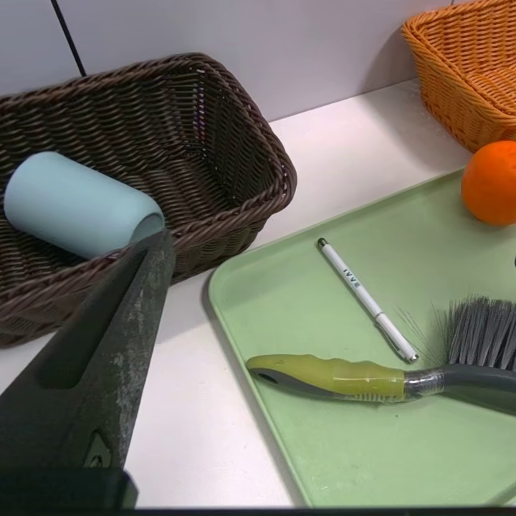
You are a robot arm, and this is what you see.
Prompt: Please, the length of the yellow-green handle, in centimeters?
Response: Looks like 11.4 centimetres.

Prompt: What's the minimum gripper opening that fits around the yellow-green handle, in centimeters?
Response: Approximately 2.5 centimetres.

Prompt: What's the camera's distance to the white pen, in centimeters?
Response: 36.7 centimetres, roughly.

